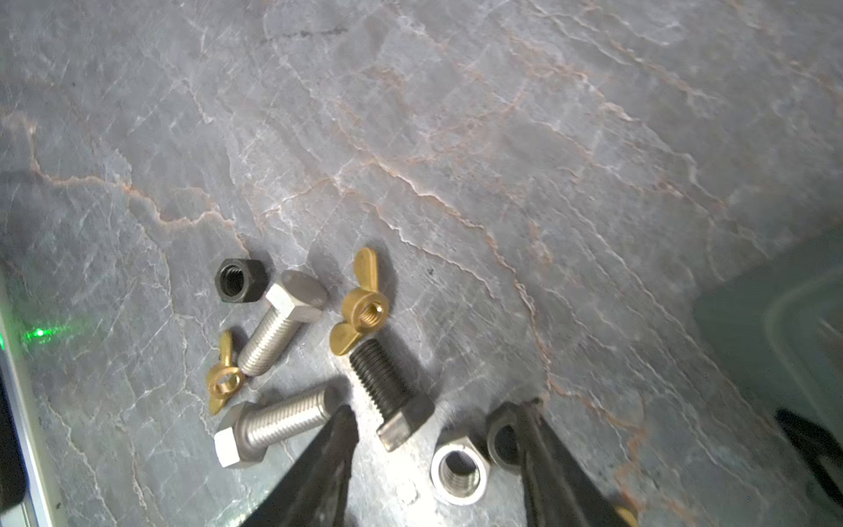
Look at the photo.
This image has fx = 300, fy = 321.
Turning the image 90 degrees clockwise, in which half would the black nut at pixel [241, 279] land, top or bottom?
Top.

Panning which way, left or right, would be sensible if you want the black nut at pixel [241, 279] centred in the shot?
Left.

